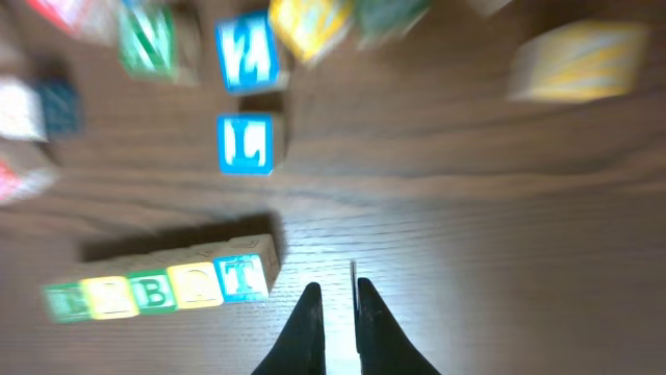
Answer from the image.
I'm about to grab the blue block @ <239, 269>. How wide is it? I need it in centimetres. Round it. It's about 3 cm across.
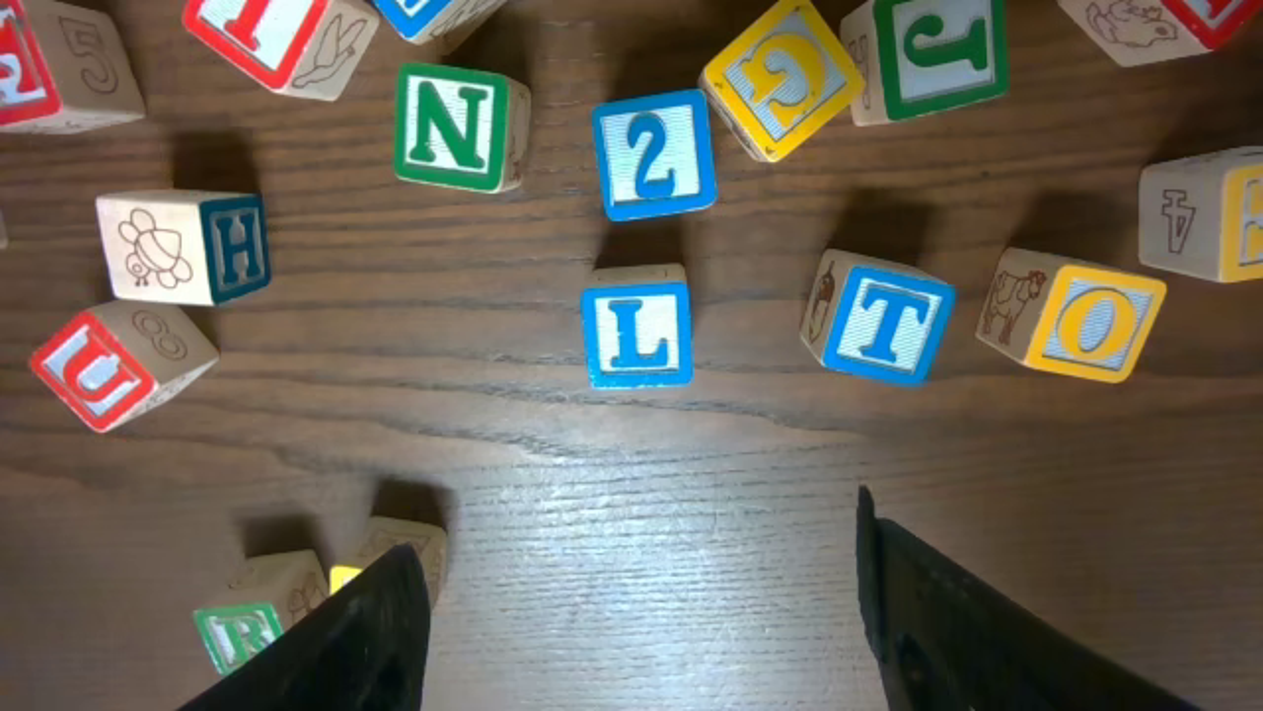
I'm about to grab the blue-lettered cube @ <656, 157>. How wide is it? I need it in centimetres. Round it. It's about 3 cm across.
